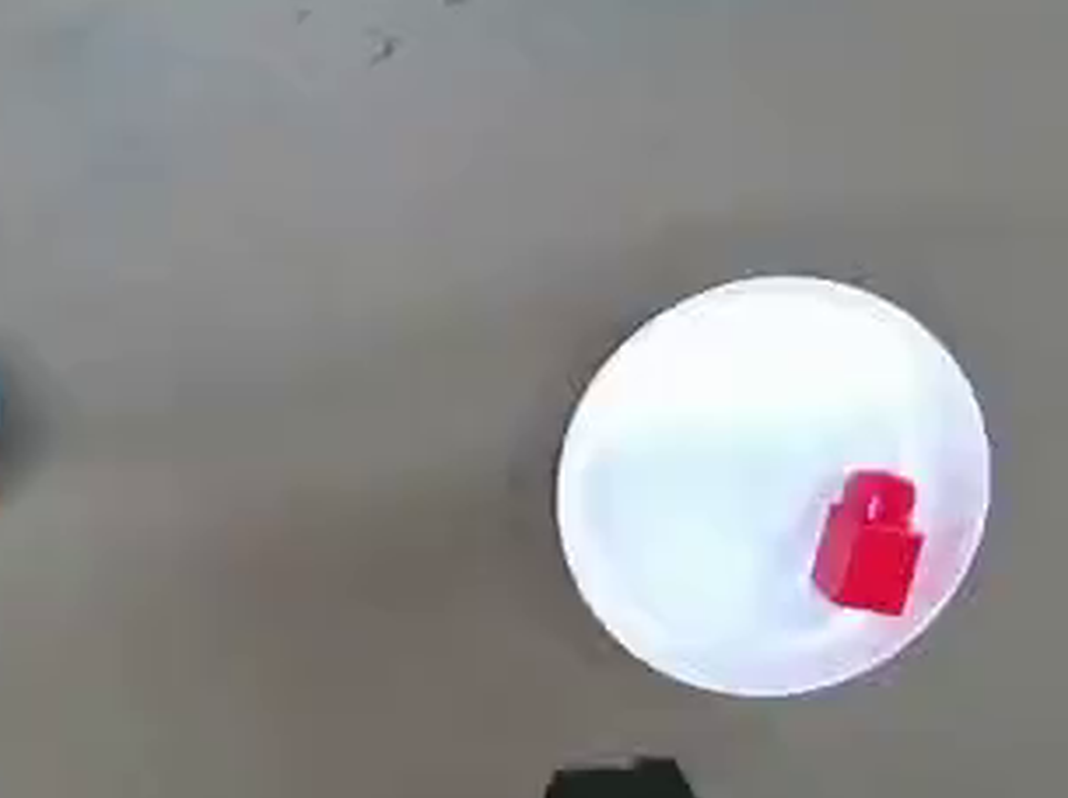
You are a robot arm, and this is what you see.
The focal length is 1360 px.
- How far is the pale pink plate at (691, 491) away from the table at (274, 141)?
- 23.2 cm.
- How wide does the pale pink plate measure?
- 18.6 cm.
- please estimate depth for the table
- 56.4 cm.
